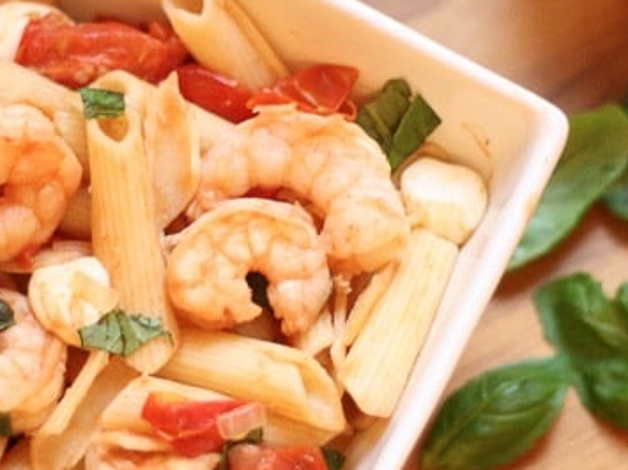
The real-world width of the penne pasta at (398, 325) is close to 1.1cm.
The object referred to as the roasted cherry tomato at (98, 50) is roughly 3.0cm long.
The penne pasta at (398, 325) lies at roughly 40.5cm from the camera.
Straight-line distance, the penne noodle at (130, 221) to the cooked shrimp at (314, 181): 3.2cm.
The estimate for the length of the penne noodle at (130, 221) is 5.0cm.
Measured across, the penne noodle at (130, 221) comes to 1.0cm.
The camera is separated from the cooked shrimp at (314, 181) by 40.9cm.
